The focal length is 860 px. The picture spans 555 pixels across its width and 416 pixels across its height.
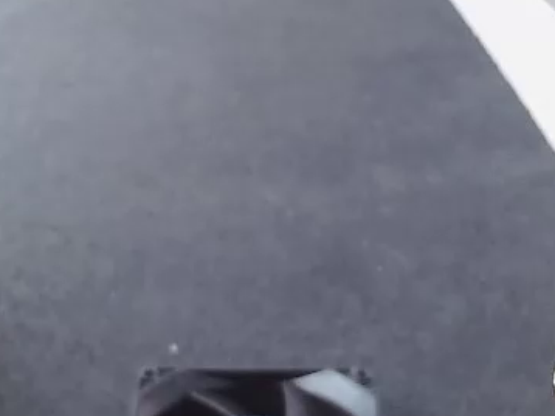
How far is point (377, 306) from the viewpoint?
0.416 m

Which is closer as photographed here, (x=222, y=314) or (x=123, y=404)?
(x=123, y=404)

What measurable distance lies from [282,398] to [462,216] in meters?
0.205

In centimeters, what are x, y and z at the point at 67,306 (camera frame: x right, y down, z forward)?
(-10.2, 4.9, 40.7)

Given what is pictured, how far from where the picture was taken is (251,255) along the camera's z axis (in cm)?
44.9

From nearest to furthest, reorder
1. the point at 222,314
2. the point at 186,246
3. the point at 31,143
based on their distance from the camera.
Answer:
the point at 222,314
the point at 186,246
the point at 31,143

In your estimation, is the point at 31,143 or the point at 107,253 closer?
the point at 107,253

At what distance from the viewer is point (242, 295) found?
421mm

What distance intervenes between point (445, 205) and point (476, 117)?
0.417 feet

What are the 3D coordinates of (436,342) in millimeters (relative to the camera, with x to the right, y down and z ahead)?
(75, 64, 394)

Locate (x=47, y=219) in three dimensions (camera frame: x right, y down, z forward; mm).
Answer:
(-130, 7, 470)

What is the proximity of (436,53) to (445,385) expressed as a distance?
0.390m

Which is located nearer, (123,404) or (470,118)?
(123,404)

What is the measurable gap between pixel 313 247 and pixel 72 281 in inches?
5.07

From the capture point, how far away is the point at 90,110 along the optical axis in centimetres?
58.7

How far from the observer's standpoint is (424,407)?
1.171ft

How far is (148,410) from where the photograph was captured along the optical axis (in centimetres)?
31.2

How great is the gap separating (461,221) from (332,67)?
8.77 inches

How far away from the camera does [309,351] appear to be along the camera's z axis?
0.388 meters

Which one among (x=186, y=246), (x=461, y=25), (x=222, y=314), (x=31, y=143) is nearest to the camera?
(x=222, y=314)

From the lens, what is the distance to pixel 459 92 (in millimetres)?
629

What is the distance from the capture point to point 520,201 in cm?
50.2

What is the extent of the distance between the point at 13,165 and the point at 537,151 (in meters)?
0.346
